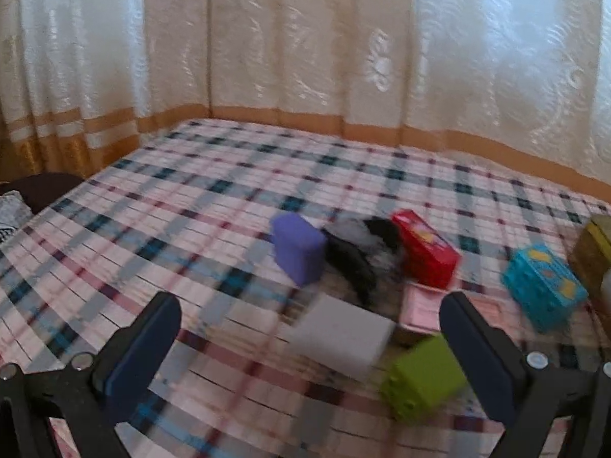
Input: If the red box seen at (425, 248) gets towed away from the middle of the image, which side goes last, left or right?
Output: Left.
Input: Which way must the camera pan, left or right, for the blue box seen at (545, 287) to leave the frame without ever passing the middle?
Output: Left.
